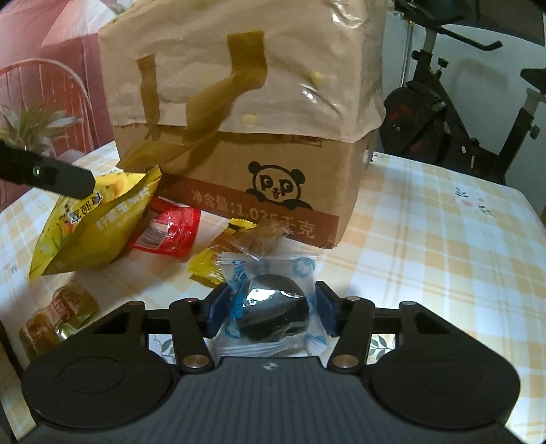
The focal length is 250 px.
Input: Find the distance between the surface at (109, 205) and the dark round biscuit at (273, 313). (in m) A rough figure will do.
Output: 0.13 metres
Input: How far off is the dark round biscuit at (273, 313) from whoever took this picture in m? A rough figure will do.
Output: 0.11 metres
Input: Please report the distance between the lens and the surface at (412, 64). (in m) A rough figure will do.
Output: 1.16 metres
Input: Determine the additional camera distance of the surface at (435, 158) over the surface at (91, 301). (in m) A rough figure will do.
Output: 0.87 metres
